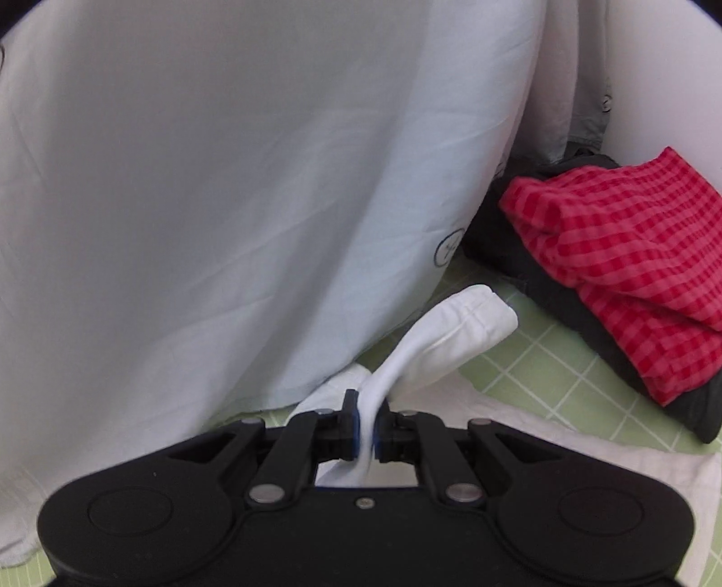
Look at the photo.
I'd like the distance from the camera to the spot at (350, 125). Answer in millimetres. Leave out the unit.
153
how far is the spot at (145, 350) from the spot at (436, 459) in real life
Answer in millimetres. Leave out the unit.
175
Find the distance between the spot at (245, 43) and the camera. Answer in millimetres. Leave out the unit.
103
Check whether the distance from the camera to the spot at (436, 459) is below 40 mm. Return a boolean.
False
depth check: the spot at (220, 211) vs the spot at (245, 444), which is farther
spot at (220, 211)
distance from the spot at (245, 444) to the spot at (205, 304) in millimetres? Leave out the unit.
121
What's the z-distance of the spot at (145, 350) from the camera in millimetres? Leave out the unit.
164
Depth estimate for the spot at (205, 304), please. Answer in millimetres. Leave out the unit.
171
